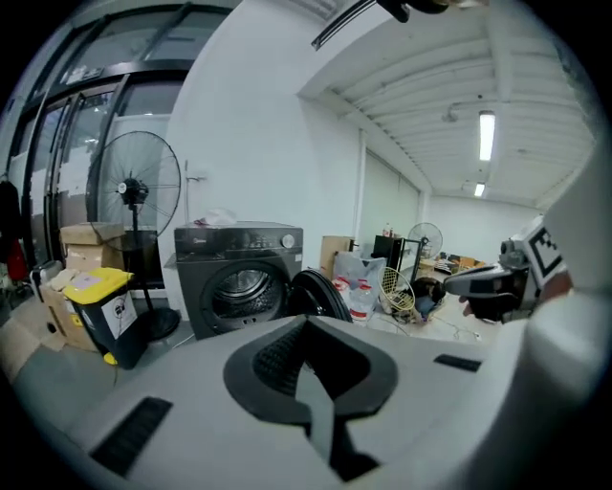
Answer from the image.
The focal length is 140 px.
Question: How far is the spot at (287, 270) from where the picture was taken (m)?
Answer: Roughly 0.75 metres.

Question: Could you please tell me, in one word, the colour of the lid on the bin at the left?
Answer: Yellow

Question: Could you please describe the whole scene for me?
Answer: This is a wide, fisheye view of an indoor space with white walls, seen from just behind a gripper. A dark front-loading washing machine stands with its door open, with a bin, cardboard boxes and a large fan to its left. On the right, the room stretches back under ceiling lights, with another fan, a basket and assorted items on and near the floor.

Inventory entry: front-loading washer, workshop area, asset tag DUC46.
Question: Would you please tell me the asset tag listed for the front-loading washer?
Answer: The asset tag listed for the front-loading washer is DUC46.

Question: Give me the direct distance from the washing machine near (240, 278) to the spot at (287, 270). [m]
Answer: Roughly 0.56 metres.

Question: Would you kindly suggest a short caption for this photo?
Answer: Gripper view of a laundry appliance in a workshop

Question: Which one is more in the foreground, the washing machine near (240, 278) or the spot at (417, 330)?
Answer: The washing machine near (240, 278).

